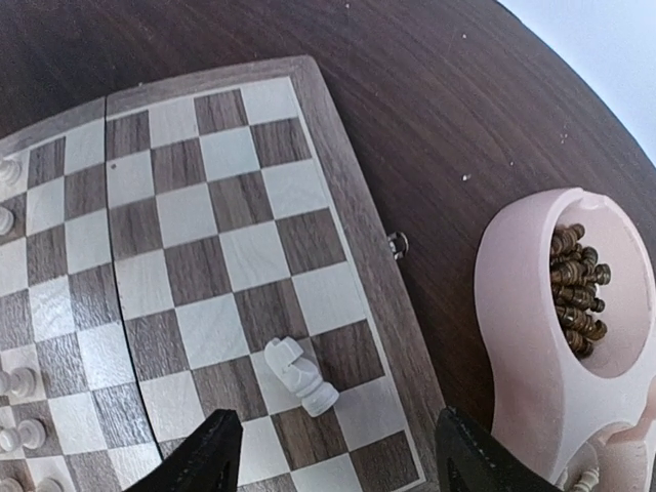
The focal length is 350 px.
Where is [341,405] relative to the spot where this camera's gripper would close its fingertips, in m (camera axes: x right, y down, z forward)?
(0.003, 0.023, 0.063)

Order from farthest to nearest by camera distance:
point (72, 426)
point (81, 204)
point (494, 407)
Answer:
point (494, 407), point (81, 204), point (72, 426)

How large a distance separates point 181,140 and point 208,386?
5.23 inches

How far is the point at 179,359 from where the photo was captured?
0.482 feet

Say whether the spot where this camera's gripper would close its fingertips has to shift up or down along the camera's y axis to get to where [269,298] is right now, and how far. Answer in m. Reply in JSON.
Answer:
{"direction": "up", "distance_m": 0.028}

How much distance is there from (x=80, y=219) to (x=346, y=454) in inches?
7.29

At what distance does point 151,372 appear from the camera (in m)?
0.142

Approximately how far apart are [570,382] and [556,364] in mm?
16

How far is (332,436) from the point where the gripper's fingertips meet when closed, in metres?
0.068

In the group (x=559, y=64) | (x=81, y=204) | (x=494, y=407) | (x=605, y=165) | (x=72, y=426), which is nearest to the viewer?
(x=72, y=426)

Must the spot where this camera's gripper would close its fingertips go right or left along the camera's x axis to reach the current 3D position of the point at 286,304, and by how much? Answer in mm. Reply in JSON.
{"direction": "left", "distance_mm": 24}

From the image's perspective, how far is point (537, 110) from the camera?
0.283 meters

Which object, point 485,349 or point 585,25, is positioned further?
point 585,25

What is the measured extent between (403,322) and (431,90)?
19.2 cm

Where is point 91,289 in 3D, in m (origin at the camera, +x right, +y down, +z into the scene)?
(-0.123, 0.024, 0.147)

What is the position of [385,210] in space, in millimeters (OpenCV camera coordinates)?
(33, -21, 217)

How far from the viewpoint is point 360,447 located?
0.149m

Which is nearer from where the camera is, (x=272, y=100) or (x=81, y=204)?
(x=81, y=204)

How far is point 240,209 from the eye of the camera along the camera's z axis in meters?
0.175

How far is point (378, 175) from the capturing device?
0.736ft

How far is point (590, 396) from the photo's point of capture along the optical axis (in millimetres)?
150

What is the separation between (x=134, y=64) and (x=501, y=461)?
31.6cm

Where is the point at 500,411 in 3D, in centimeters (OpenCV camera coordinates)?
(10.5, 10.5, 18.3)

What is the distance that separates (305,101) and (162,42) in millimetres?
149

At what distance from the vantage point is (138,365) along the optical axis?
14.2 cm

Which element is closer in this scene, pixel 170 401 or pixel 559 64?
pixel 170 401

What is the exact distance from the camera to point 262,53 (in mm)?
241
